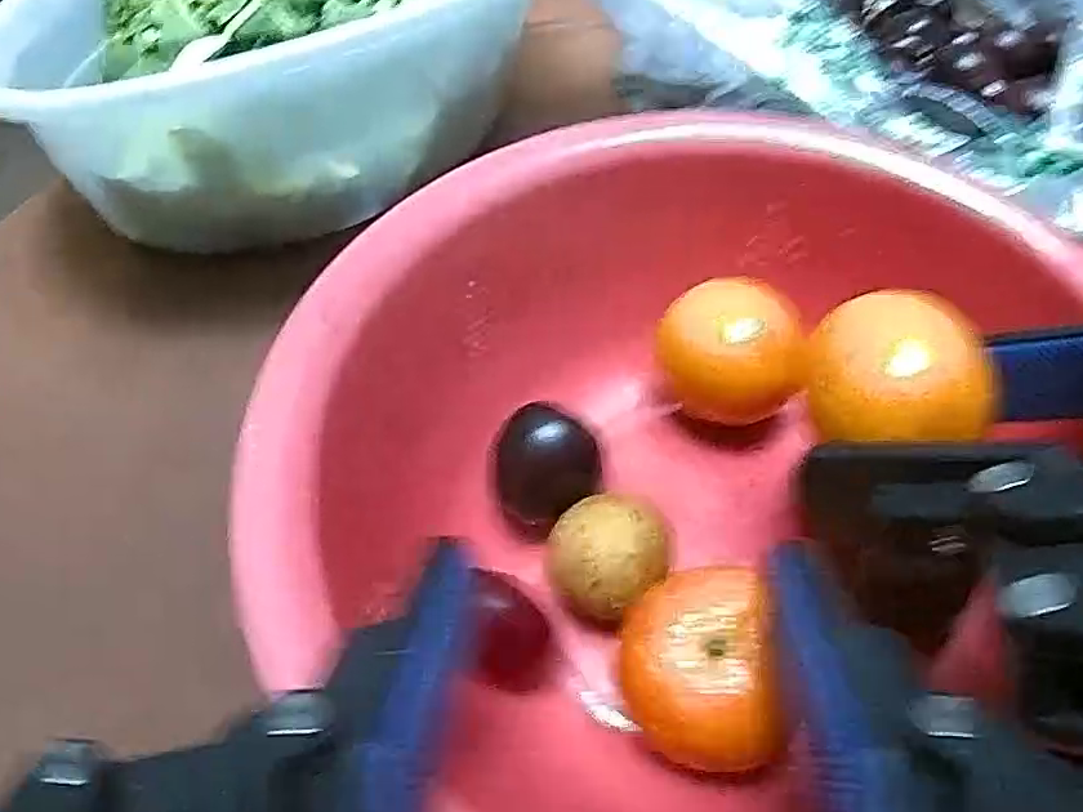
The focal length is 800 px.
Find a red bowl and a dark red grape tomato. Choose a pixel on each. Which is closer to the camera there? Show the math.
Red bowl: pixel (517, 282), depth ~ 18.8 cm
Dark red grape tomato: pixel (547, 456), depth ~ 16.6 cm
Depths: 16.6 < 18.8
Answer: dark red grape tomato
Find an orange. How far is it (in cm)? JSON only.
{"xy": [897, 369], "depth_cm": 13.6}
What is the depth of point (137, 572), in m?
0.168
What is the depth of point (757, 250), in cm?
20.7
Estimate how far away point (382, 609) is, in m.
0.131
